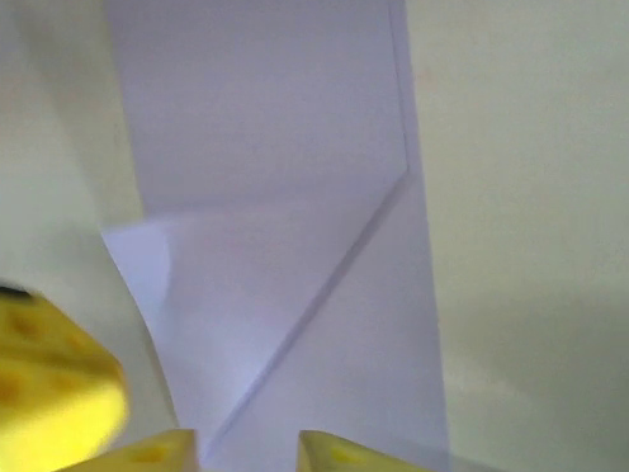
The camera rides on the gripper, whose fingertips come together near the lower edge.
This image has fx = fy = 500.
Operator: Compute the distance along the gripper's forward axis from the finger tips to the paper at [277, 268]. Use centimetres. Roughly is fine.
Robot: 6 centimetres
